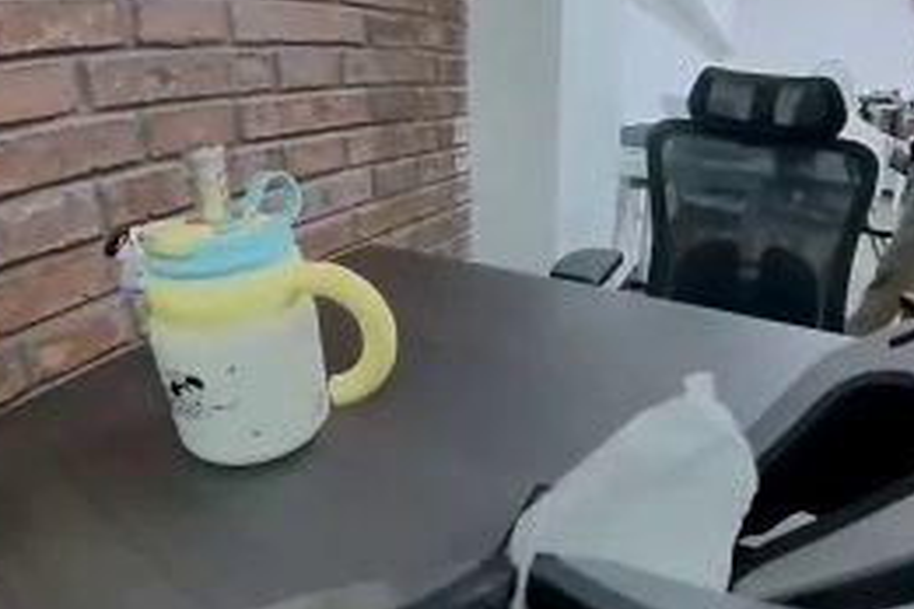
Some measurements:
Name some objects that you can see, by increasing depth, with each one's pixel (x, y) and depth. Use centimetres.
- yellow and white mug: [229, 309], 31.0 cm
- black office chair: [761, 204], 113.3 cm

